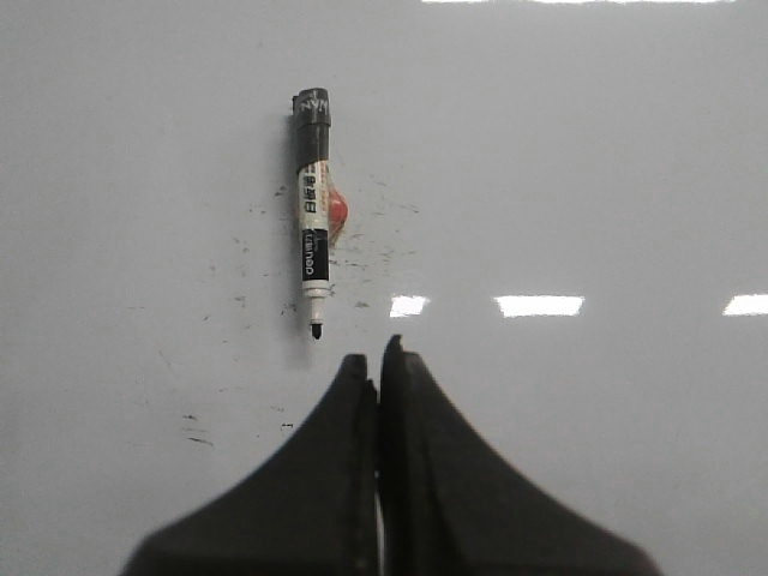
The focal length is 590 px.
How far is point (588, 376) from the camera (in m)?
0.34
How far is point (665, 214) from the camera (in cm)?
35.9
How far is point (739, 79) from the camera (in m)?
0.37
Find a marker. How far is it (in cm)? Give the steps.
Location: (310, 105)
Edges: (310, 89), (323, 322)
Size in the image = sqrt((323 - 310)^2 + (322 - 89)^2) = 233 px
Real size: about 13.0 cm
Distance = focal length * real size / size in the image = 590 * 13.0 / 233 = 32.9 cm
